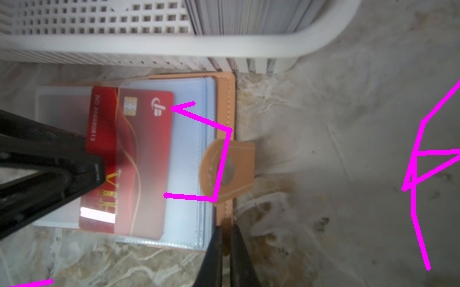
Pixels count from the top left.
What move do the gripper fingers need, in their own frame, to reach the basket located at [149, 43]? left by 3.2 cm; up by 9.2 cm; forward by 1.3 cm
